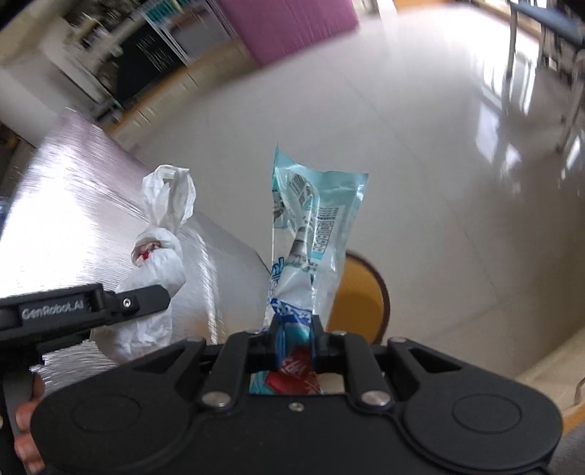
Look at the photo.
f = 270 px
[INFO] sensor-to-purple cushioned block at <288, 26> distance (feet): 3.9
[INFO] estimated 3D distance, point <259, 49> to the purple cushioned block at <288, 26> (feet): 0.7
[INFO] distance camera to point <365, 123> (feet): 3.2
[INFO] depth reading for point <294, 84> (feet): 4.1
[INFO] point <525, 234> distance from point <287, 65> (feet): 4.9
